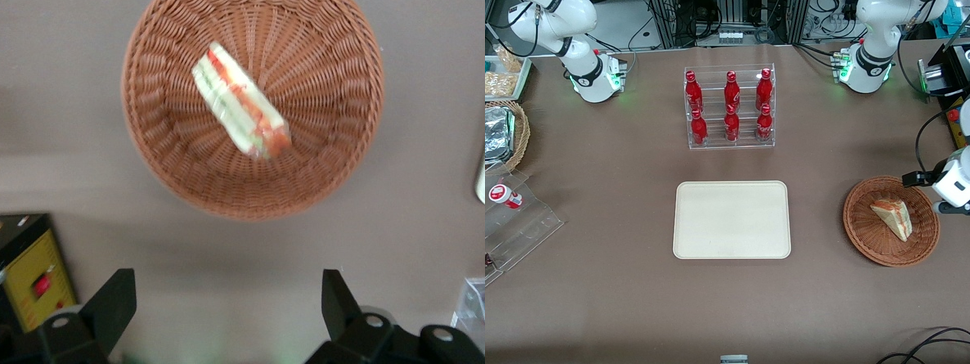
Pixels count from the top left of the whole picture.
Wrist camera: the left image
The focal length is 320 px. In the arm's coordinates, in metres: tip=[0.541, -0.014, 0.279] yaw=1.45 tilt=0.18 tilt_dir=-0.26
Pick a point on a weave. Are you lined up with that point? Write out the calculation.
Weave: pixel (335, 70)
Going straight down, the gripper lands at: (249, 140)
Error right in the image ≈ 0.104 m
Error up in the image ≈ 0.090 m
Image right, in the arm's axes = (cos(yaw), sin(yaw)) = (cos(1.45), sin(1.45)) = (0.121, 0.993)
Image up, in the arm's axes = (-sin(yaw), cos(yaw)) = (-0.993, 0.121)
Move = error right * image right + error up * image up = 0.104 * (0.121, 0.993) + 0.090 * (-0.993, 0.121) = (-0.077, 0.114) m
Goal = tip + move = (0.541, -0.014) + (-0.077, 0.114) = (0.464, 0.100) m
Distance to move = sqrt((-0.077)^2 + 0.114^2) = 0.138 m
Lined up (within 0.02 m)? 0.138 >= 0.02, so no
